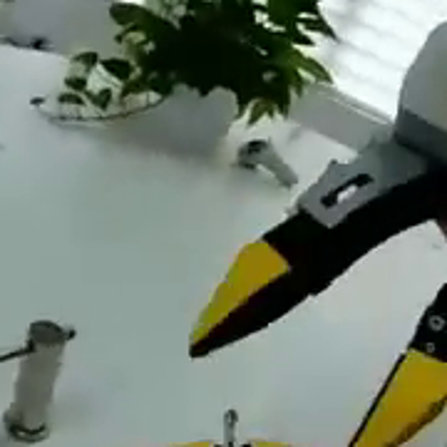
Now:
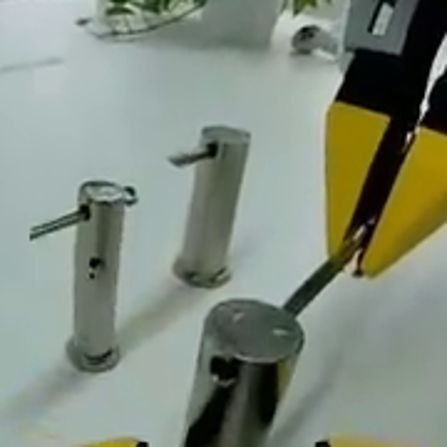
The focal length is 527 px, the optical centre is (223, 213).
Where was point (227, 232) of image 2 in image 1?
[46, 401]
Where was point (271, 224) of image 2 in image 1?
[109, 386]
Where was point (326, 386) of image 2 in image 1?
out of view
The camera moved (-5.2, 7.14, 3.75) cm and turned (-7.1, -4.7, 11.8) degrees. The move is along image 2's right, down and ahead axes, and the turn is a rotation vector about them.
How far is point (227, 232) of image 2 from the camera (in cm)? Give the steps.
Same point in image 1: (46, 401)
Lens distortion: too large to triangulate
Estimated depth ~ 21.7 cm
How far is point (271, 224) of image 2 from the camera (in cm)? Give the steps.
Same point in image 1: (109, 386)
Lens distortion: too large to triangulate
Estimated depth ~ 28.5 cm
